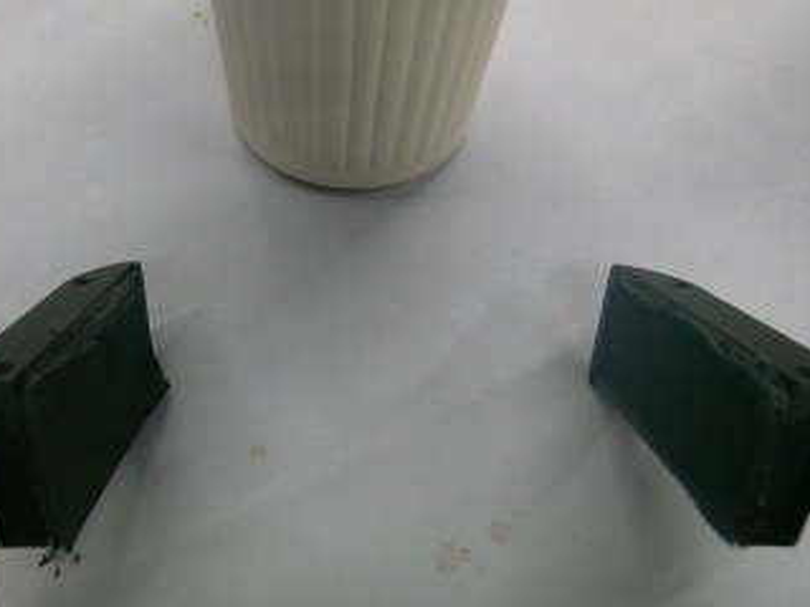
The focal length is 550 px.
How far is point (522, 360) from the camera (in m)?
0.104
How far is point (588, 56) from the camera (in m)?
0.140
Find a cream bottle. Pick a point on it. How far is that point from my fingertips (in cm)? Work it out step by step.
Where the fingertips would meet: pixel (388, 313), depth ≈ 11.2 cm
Cream bottle: pixel (360, 89), depth ≈ 9.5 cm
Ahead = object depth - fingertip depth = 9.5 - 11.2 = -1.7 cm
Right of the fingertips ≈ -0.6 cm
Down from the fingertips ≈ -3.9 cm
Straight-line distance = √(ahead² + right² + down²) = √((-1.7)² + (-0.6)² + (-3.9)²) = 4.3 cm
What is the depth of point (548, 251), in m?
0.115
